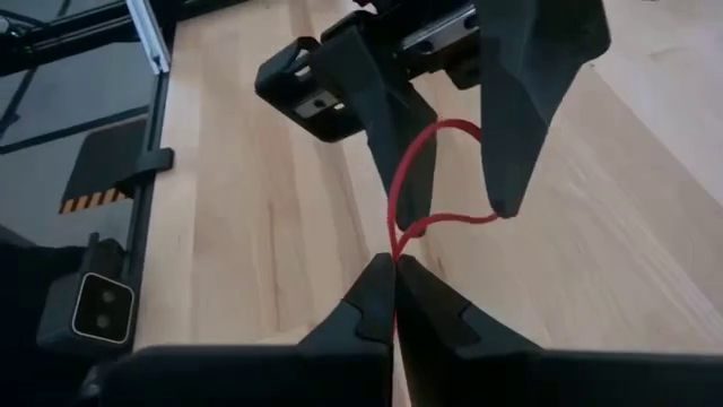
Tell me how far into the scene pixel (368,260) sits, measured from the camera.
about 26.6 centimeters

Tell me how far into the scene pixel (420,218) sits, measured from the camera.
about 12.2 centimeters

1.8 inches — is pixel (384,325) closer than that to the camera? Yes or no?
no

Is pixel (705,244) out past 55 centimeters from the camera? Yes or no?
no

